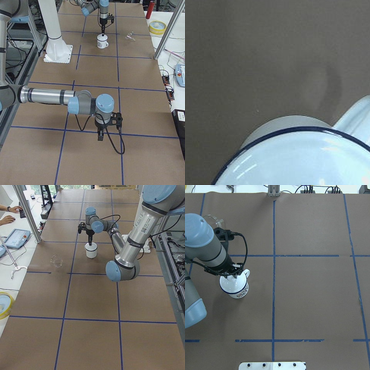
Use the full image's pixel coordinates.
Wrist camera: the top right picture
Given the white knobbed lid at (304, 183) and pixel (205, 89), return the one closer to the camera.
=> Of the white knobbed lid at (304, 183) and pixel (205, 89), the lower depth value goes to the white knobbed lid at (304, 183).
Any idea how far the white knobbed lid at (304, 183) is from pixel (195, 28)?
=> Going straight from the white knobbed lid at (304, 183) to pixel (195, 28) covers 163 mm.
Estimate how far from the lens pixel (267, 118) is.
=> Relative to the camera, pixel (267, 118) sits at a depth of 286 mm.
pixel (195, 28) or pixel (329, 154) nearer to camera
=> For pixel (195, 28) versus pixel (329, 154), closer to the camera is pixel (329, 154).
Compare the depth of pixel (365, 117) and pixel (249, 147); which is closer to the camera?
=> Pixel (365, 117) and pixel (249, 147) differ in depth, and the closer of them is pixel (249, 147).
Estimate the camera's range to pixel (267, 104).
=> The depth of pixel (267, 104) is 285 mm.
